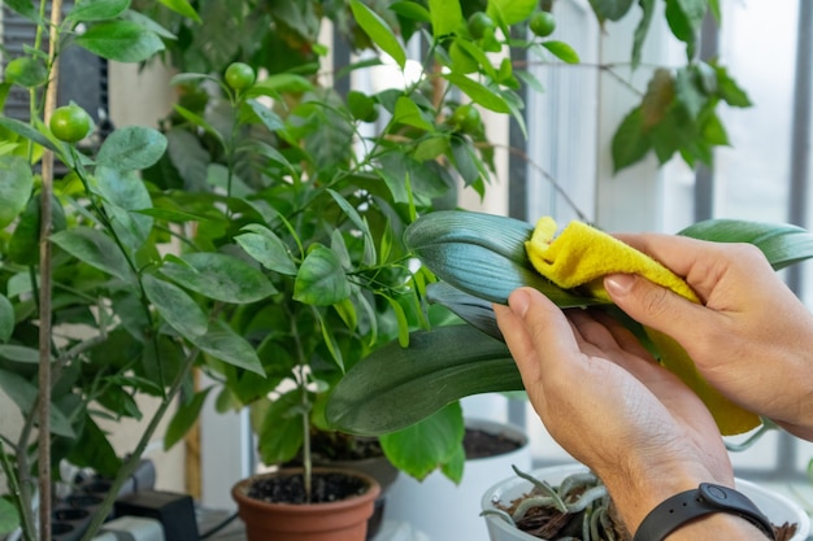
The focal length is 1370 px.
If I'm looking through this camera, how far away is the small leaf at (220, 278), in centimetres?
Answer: 92.6 cm
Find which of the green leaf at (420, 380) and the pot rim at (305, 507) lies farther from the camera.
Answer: the pot rim
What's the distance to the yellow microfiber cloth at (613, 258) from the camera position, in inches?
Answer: 34.2 in
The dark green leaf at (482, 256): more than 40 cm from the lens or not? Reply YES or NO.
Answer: YES
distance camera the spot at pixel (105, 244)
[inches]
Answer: 36.6 in
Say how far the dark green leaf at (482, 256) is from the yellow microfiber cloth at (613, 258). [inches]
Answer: 3.3 in
